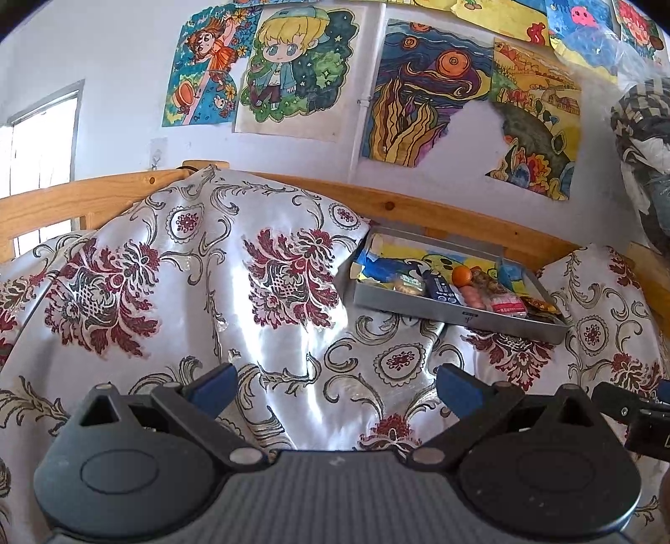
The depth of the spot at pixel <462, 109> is 57.5 cm.
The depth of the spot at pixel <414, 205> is 61.1 cm.
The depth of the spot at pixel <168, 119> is 67.1 cm.
